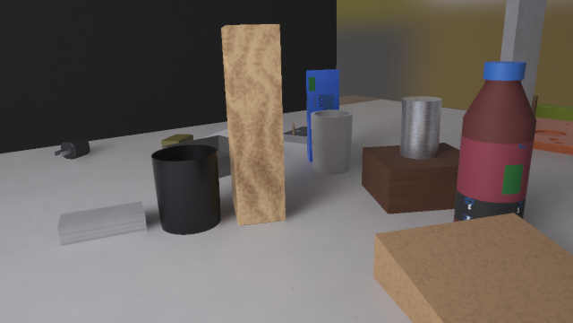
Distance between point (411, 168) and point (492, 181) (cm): 8.8
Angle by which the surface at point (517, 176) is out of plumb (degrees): 0
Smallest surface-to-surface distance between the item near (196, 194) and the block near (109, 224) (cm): 1.3
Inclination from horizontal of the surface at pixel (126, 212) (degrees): 2
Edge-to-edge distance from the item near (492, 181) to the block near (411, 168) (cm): 2.9
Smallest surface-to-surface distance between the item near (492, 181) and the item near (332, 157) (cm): 18.2
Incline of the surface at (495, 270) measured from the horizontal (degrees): 9
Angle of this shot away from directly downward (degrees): 74
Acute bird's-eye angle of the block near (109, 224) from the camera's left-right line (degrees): 23
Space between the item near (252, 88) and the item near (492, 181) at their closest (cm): 15.7
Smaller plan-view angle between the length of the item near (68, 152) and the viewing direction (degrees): 18
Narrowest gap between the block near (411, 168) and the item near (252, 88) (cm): 10.4
